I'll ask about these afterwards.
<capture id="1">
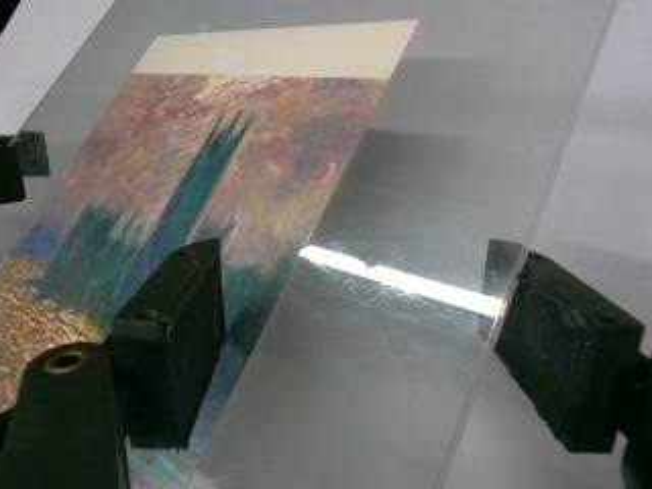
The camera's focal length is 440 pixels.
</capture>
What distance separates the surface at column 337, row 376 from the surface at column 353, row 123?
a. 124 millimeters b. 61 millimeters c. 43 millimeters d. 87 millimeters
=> b. 61 millimeters
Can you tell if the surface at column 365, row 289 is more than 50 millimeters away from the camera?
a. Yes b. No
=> a. Yes
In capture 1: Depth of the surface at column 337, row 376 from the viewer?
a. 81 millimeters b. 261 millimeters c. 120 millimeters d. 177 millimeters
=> a. 81 millimeters
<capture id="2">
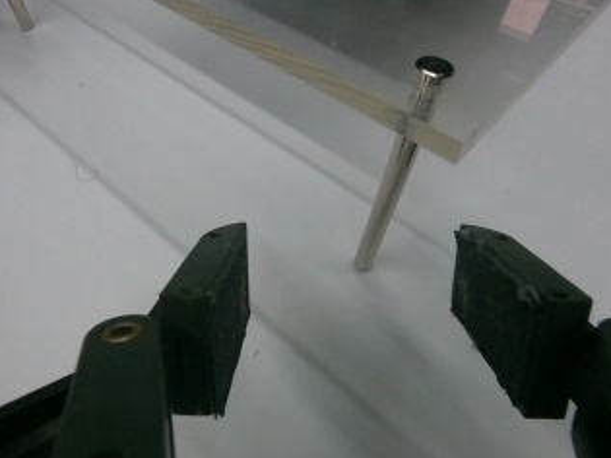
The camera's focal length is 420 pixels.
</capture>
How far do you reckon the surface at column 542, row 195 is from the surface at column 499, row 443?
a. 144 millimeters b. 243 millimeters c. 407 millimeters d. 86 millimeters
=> d. 86 millimeters
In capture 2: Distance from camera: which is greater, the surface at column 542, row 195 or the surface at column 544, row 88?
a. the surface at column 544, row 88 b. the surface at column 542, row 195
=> a. the surface at column 544, row 88
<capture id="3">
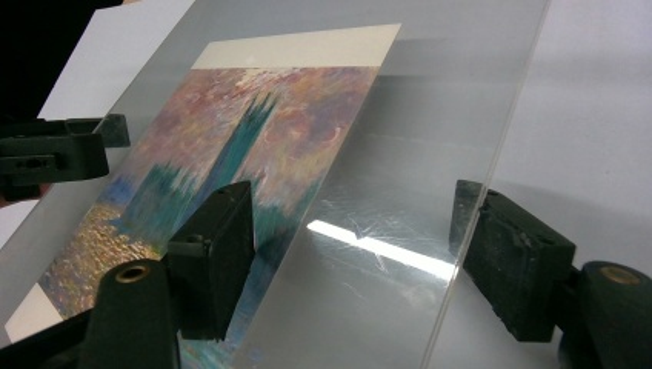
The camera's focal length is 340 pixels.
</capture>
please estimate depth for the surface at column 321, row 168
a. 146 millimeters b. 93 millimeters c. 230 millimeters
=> b. 93 millimeters
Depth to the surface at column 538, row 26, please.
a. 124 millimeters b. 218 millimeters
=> a. 124 millimeters
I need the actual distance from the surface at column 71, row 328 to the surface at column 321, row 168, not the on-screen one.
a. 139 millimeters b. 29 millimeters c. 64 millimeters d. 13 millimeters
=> c. 64 millimeters
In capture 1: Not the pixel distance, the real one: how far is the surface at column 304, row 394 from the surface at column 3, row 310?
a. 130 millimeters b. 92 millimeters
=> a. 130 millimeters
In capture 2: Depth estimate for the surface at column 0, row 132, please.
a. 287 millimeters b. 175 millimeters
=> b. 175 millimeters
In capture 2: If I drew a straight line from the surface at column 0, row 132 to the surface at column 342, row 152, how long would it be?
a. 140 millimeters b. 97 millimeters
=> a. 140 millimeters
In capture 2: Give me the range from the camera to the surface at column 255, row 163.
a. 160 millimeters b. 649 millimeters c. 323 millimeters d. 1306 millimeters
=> a. 160 millimeters
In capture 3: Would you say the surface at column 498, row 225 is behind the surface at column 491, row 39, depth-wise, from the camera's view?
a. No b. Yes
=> a. No
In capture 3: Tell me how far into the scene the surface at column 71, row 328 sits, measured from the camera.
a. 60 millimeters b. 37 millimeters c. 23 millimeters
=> a. 60 millimeters
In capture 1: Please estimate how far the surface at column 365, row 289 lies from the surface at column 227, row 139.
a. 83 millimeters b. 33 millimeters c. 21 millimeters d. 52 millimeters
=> a. 83 millimeters
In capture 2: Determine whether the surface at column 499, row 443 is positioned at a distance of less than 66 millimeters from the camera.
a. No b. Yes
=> a. No
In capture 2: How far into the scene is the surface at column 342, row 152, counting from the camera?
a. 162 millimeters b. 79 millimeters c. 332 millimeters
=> a. 162 millimeters
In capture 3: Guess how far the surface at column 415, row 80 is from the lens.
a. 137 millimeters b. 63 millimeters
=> a. 137 millimeters
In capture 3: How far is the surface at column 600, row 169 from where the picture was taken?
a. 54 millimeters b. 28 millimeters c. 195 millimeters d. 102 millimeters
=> d. 102 millimeters
